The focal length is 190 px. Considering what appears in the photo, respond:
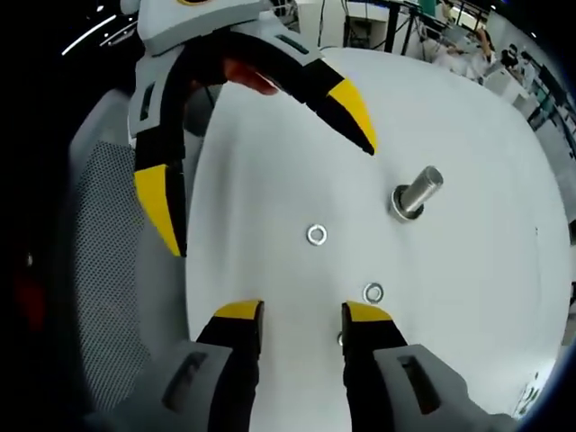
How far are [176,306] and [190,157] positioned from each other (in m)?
0.187

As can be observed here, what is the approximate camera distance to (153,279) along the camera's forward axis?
0.161 m

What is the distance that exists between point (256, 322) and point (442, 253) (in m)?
0.187

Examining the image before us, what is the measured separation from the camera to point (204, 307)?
162 mm

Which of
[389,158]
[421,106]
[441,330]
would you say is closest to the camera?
[441,330]

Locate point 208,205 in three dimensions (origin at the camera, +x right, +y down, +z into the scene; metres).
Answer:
(-0.095, -0.016, 0.196)

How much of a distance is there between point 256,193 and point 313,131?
0.335ft

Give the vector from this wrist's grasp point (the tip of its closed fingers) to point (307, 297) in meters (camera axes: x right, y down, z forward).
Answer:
(0.007, 0.006, 0.032)

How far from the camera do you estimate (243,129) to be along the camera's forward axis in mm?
228

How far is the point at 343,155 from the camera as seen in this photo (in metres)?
0.199

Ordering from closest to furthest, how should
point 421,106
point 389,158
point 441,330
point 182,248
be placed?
point 182,248 → point 441,330 → point 389,158 → point 421,106

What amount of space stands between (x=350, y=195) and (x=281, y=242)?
8.2cm

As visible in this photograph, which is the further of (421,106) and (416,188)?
(421,106)

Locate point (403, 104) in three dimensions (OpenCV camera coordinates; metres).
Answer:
(0.170, -0.180, 0.222)

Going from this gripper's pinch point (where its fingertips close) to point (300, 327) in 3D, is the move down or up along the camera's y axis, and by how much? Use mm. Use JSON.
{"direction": "down", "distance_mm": 32}

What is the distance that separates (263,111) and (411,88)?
27.3 centimetres

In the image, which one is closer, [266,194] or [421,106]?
[266,194]

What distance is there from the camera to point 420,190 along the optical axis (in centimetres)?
12.3

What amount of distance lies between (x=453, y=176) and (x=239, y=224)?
0.871ft

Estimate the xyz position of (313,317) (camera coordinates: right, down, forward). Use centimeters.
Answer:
(1.7, 8.5, 15.1)

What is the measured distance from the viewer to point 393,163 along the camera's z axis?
0.625 ft

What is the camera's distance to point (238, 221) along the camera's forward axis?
18.6 cm

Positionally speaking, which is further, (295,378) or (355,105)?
(295,378)

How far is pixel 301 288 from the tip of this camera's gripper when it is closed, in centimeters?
3.5

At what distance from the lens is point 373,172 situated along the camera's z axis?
0.620 feet

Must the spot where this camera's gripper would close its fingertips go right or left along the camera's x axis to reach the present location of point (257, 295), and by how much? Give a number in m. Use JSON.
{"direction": "left", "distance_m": 0.037}

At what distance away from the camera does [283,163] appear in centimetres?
20.2
